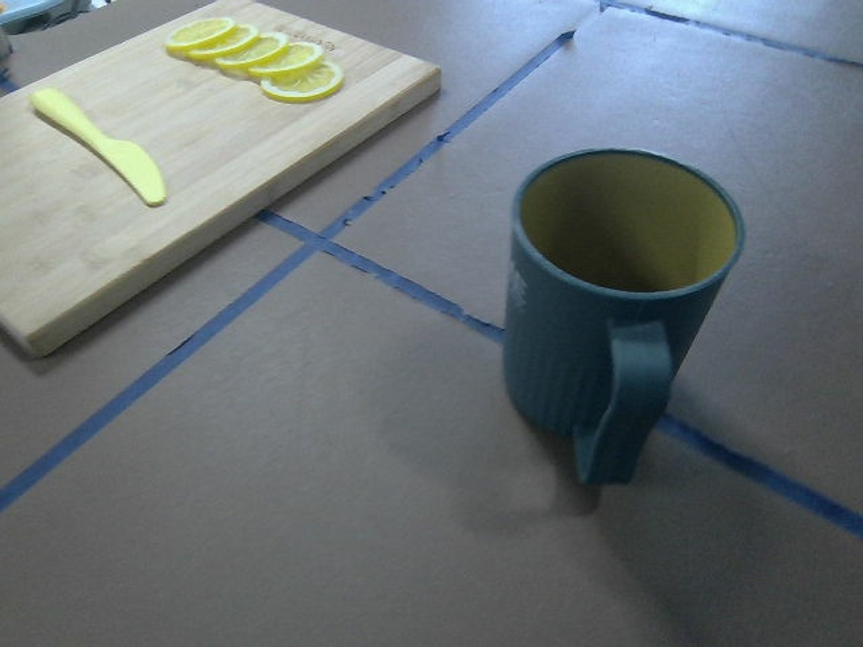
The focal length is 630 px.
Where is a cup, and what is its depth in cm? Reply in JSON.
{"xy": [627, 239], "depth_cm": 27.8}
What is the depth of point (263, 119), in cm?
42.6
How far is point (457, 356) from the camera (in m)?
0.307
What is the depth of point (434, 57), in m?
0.509
